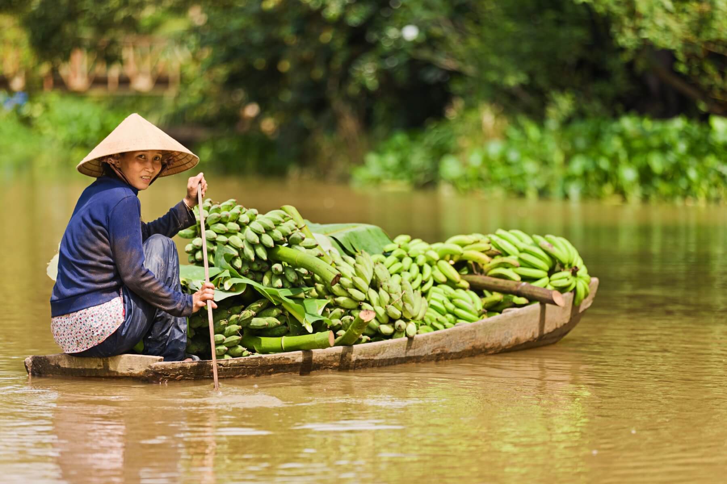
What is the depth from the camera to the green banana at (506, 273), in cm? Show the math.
Edges: (487, 272), (521, 279)
Physical size across the view ≈ 20.9 cm
Apparent size = √((521 − 487)² + (279 − 272)²) = 35 px
Focal length ≈ 2430 px
Distance from the camera = focal length × physical size ÷ apparent size = 2430 × 20.9 ÷ 35 = 1451.1 cm
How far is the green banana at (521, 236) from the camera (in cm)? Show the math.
Edges: (511, 229), (533, 244)
Physical size across the view ≈ 17.0 cm
Apparent size = √((533 − 511)² + (244 − 229)²) = 27 px
Distance from the camera = focal length × physical size ÷ apparent size = 2430 × 17.0 ÷ 27 = 1530.0 cm
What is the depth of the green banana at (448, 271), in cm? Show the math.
Edges: (438, 260), (459, 281)
Physical size across the view ≈ 17.9 cm
Apparent size = √((459 − 438)² + (281 − 260)²) = 30 px
Distance from the camera = focal length × physical size ÷ apparent size = 2430 × 17.9 ÷ 30 = 1449.9 cm
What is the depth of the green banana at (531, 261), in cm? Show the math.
Edges: (518, 254), (548, 269)
Physical size across the view ≈ 20.4 cm
Apparent size = √((548 − 518)² + (269 − 254)²) = 34 px
Distance from the camera = focal length × physical size ÷ apparent size = 2430 × 20.4 ÷ 34 = 1458.0 cm
